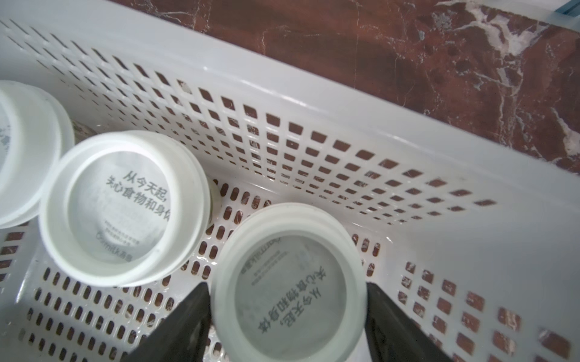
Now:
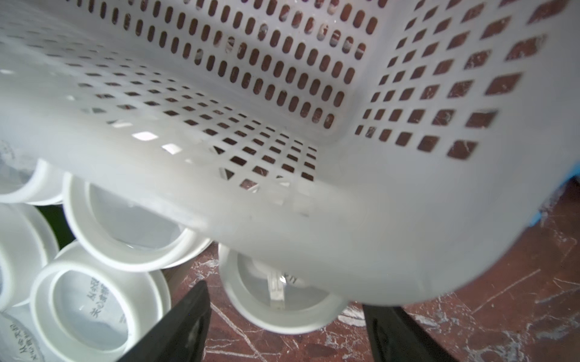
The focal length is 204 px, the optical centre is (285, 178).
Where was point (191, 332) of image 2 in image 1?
on the gripper
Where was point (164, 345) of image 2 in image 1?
on the gripper
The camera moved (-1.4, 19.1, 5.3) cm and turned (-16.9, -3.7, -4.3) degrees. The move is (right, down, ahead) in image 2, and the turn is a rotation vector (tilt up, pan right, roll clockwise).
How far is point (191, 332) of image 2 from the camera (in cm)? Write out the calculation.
In image 1: it moves with the camera, so can't triangulate
Depth by eye: about 8.0 cm
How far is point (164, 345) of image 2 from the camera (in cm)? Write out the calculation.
In image 1: it moves with the camera, so can't triangulate
Depth by eye: about 6.2 cm
